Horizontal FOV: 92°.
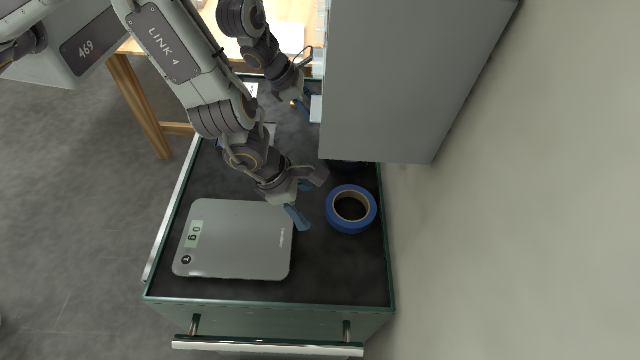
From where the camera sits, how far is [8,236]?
1599 mm

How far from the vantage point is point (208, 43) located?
1.146ft

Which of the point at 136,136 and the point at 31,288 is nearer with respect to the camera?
the point at 31,288

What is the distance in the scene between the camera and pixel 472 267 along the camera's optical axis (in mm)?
316

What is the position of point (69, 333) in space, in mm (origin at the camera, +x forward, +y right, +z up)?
(1356, -1101, -675)

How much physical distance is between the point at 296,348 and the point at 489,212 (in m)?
0.456

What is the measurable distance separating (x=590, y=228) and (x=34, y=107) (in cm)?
297.5

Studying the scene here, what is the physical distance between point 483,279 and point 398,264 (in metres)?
0.281

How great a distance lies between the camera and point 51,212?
169.3cm

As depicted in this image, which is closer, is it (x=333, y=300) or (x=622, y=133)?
(x=622, y=133)

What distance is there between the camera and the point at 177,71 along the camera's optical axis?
348mm

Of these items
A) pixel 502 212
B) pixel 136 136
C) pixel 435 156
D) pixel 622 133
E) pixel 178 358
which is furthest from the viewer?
pixel 136 136

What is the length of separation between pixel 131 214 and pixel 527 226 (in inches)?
75.32

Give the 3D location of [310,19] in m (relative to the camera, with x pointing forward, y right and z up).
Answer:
(1.519, -0.047, 0.791)

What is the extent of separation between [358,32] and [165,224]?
59.3 centimetres

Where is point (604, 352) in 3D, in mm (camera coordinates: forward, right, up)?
(173, 160, -97)

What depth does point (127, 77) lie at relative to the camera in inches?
57.78

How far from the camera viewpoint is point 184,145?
203.3 cm

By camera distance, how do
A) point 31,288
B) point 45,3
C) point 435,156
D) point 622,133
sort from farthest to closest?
point 31,288, point 435,156, point 45,3, point 622,133

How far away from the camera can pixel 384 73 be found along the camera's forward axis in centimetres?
32.2

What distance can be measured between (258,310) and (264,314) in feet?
0.102

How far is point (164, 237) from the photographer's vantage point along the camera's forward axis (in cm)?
61.8

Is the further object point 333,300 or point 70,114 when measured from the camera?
point 70,114
